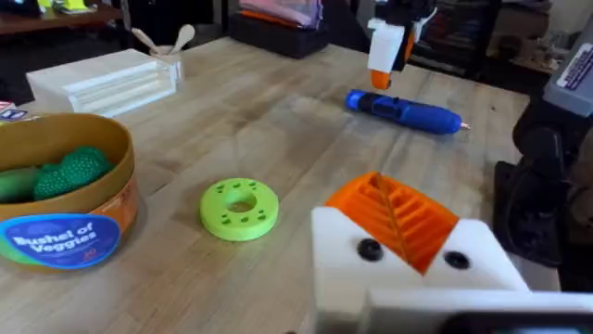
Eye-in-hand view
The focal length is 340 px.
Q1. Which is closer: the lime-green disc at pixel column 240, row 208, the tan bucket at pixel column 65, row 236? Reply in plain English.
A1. Of the two, the lime-green disc at pixel column 240, row 208 and the tan bucket at pixel column 65, row 236, the one nearest the camera is the tan bucket.

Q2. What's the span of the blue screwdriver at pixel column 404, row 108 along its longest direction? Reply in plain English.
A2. Judging from the image, the blue screwdriver at pixel column 404, row 108 is about 0.212 m long.

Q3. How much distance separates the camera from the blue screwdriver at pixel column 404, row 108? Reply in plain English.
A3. From the lens, the blue screwdriver at pixel column 404, row 108 is about 0.600 m away.

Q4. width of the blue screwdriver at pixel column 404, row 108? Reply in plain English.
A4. The true width of the blue screwdriver at pixel column 404, row 108 is 0.046 m.

